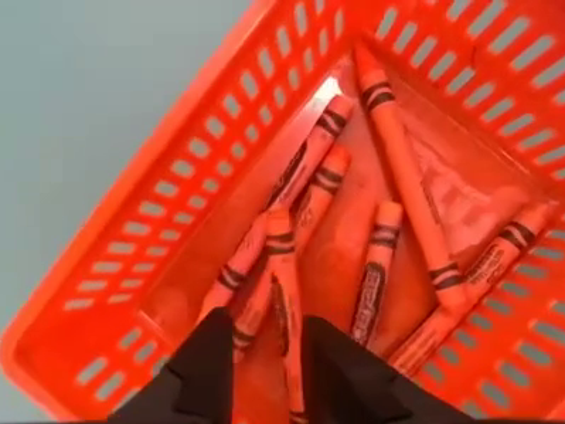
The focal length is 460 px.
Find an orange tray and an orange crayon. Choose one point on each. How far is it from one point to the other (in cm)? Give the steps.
Orange tray: pixel (534, 78), depth ≈ 11.7 cm
Orange crayon: pixel (377, 98), depth ≈ 14.4 cm
Gap across the image ≈ 3.2 cm
Depth gap = 14.4 − 11.7 = 2.7 cm
Straight-line distance = √(gap across the image² + depth gap²) = √(3.2² + 2.7²) = 4.2 cm
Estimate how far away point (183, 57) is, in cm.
16.0
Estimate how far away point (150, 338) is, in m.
0.163
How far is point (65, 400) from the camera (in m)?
0.121
